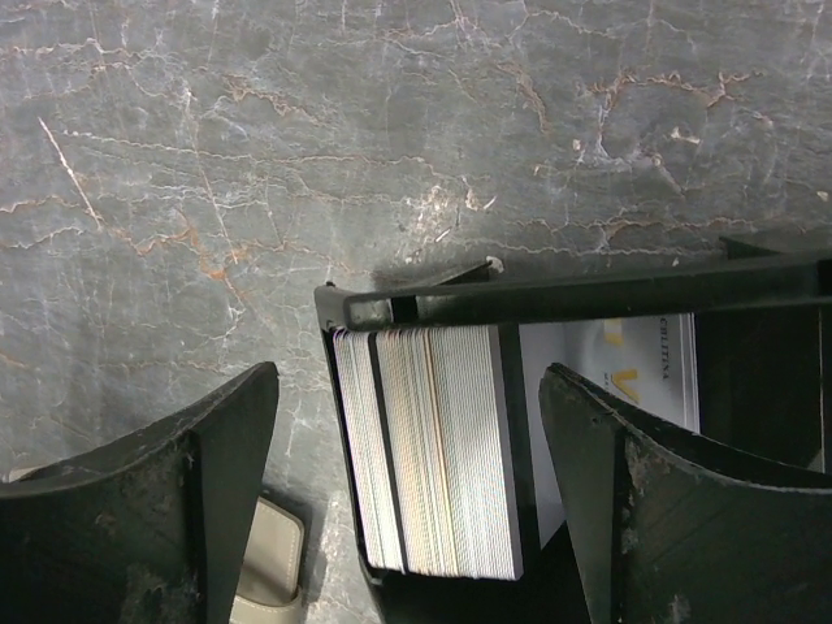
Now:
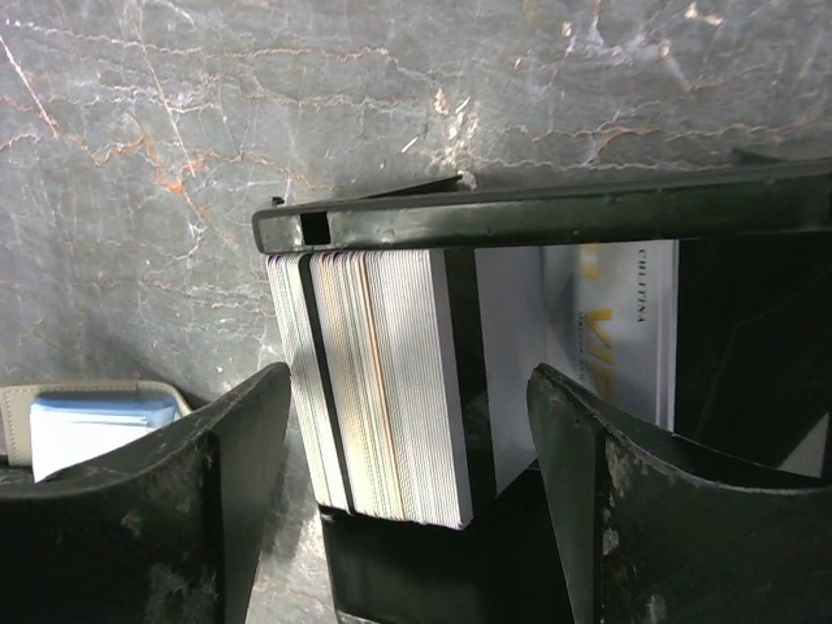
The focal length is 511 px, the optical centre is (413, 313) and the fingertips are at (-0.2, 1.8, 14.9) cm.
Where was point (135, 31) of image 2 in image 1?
[190, 140]
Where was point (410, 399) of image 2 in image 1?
[467, 459]
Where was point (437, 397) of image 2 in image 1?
[493, 454]
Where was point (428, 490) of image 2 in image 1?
[482, 545]
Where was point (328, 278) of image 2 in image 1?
[393, 352]
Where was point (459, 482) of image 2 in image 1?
[512, 536]
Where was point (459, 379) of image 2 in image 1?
[510, 437]
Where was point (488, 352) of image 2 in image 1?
[529, 412]
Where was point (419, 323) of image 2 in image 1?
[478, 387]
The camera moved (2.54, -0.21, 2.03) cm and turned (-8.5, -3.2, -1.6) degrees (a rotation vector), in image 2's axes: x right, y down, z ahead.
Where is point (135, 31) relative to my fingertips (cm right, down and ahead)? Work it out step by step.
Same point in image 1: (190, 140)
Lens distortion: small
Corrected for the turn = (190, 140) rotated by (8.5, 3.2, 1.6) degrees = (216, 49)
Shift in x = 216 - 135 = 81 px
Pixels from centre = 216 - 413 = -197 px
Depth = (focal length * move right - pixels from centre * move ahead) / shift = (511 * 2.54 - (-197) * 2.03) / 81 = (1297.94 - (-399.91)) / 81 = 1697.85 / 81 = 21.0 cm
Right of the camera: about -11.6 cm
Down from the camera: about -11.8 cm
From the fingertips = (right, down, depth) - fingertips = (-11.6, -11.8, 21.0) - (-0.2, 1.8, 14.9) = (-11.4, -13.6, 6.1) cm
Between the fingers? no
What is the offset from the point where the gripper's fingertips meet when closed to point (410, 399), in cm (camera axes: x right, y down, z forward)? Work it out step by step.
Same point in image 1: (467, 459)
Lens distortion: small
Corrected for the turn = (467, 459) rotated by (8.5, 3.2, 1.6) degrees = (491, 382)
Shift in x = 491 - 410 = 81 px
Pixels from centre = 491 - 413 = 78 px
Depth = (focal length * move right - pixels from centre * move ahead) / shift = (511 * 2.54 - 78 * 2.03) / 81 = (1297.94 - 158.34) / 81 = 1139.6 / 81 = 14.1 cm
Right of the camera = (x - centre x) * depth / focal length = (410 - 413) * 14.1 / 511 = -0.1 cm
Down from the camera = (y - centre y) * depth / focal length = (399 - 313) * 14.1 / 511 = 2.4 cm
From the fingertips = (right, down, depth) - fingertips = (-0.1, 2.4, 14.1) - (-0.2, 1.8, 14.9) = (0.1, 0.6, -0.8) cm
Between the fingers? yes
